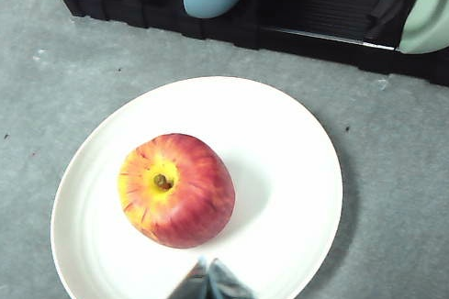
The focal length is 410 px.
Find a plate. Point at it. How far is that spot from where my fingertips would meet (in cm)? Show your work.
Where the fingertips would meet: at (208, 272), depth ≈ 13.4 cm
Plate: at (278, 154), depth ≈ 29.5 cm
Ahead = object depth − fingertip depth = 29.5 − 13.4 = 16.1 cm
Right of the fingertips ≈ 5.0 cm
Down from the fingertips ≈ -5.3 cm
Straight-line distance = √(ahead² + right² + down²) = √(16.1² + 5.0² + (-5.3)²) = 17.7 cm
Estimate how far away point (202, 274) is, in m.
0.117
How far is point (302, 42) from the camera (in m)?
0.332
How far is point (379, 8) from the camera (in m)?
0.321
